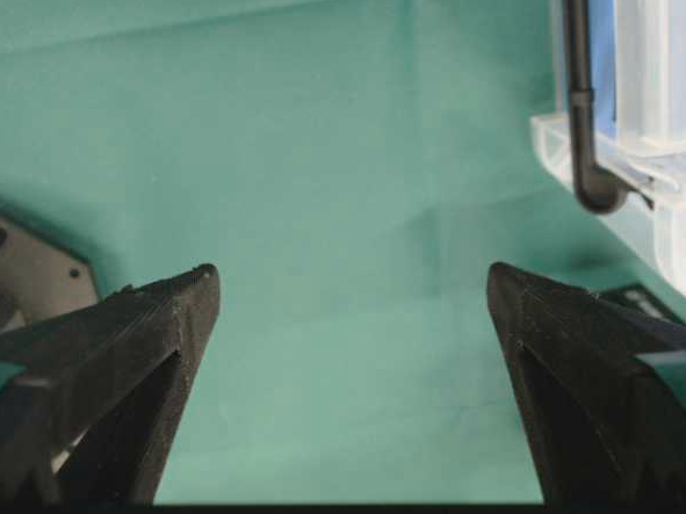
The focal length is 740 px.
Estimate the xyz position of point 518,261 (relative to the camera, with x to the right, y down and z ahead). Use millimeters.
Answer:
(95, 3, 403)

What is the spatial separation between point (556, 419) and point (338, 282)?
0.887 ft

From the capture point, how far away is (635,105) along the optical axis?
22.5 cm

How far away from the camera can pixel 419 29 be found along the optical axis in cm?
35.2

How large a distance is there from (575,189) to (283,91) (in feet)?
0.486

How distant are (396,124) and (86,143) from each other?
0.153m

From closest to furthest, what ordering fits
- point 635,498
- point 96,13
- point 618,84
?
point 635,498 < point 618,84 < point 96,13

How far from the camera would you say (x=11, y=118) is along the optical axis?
0.354 m

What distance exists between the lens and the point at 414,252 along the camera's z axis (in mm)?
397

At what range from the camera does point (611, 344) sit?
10.9 centimetres

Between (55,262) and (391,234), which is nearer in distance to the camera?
(55,262)

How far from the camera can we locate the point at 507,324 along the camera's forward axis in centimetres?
15.5

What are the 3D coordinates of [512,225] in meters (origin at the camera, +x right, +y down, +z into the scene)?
(0.090, -0.017, 0.395)

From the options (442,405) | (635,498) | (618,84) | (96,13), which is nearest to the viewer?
(635,498)

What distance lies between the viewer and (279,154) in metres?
0.371

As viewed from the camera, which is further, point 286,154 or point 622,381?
point 286,154

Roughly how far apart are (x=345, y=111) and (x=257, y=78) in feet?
0.151

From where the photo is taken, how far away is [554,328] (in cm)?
12.7

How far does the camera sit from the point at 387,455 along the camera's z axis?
1.472 feet

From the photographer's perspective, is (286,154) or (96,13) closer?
(96,13)

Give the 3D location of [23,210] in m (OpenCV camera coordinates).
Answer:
(-0.161, -0.023, 0.371)

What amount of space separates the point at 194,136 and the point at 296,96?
0.054 m
